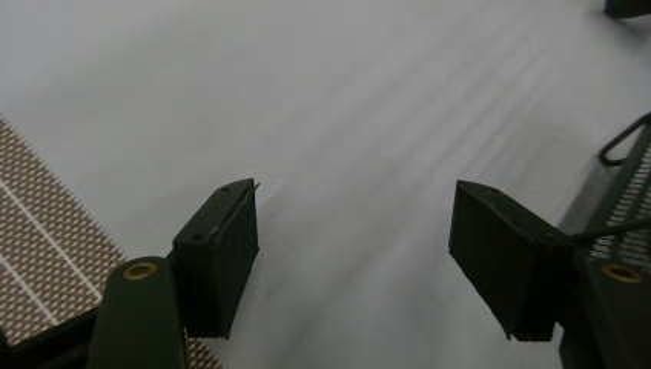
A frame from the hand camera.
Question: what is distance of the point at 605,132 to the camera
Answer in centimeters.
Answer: About 15.7 cm.

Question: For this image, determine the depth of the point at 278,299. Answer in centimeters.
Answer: About 11.3 cm.

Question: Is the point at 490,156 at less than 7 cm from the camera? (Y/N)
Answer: N.

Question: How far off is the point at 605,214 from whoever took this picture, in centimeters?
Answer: About 11.2 cm.

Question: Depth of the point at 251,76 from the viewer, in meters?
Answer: About 0.133 m.

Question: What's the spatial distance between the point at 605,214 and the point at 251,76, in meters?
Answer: About 0.137 m.

